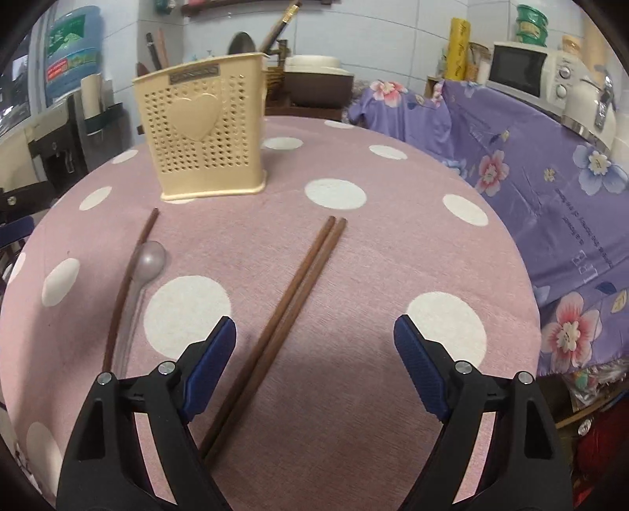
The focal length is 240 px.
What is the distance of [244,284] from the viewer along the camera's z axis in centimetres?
16.9

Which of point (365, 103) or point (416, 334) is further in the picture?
point (365, 103)

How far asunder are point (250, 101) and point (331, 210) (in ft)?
0.449

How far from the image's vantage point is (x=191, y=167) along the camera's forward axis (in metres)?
0.231

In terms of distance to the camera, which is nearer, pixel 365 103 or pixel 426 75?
pixel 365 103

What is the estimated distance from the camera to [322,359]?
0.132m

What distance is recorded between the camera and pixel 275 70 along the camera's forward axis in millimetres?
670

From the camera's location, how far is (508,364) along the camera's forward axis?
0.399ft

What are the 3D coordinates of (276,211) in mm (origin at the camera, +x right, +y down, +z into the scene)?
(-38, -42, 236)

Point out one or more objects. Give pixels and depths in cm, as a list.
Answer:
- table (373, 244): 20.9 cm

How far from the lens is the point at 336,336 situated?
0.473 ft

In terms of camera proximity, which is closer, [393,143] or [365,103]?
[393,143]

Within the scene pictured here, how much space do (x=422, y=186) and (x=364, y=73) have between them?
1.022 metres

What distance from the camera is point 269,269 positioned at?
0.181 metres

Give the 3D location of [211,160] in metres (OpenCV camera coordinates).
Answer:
(-0.109, -0.099, 0.227)

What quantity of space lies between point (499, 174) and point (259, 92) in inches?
26.38

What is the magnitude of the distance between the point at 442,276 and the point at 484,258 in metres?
0.070

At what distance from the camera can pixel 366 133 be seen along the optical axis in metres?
0.476
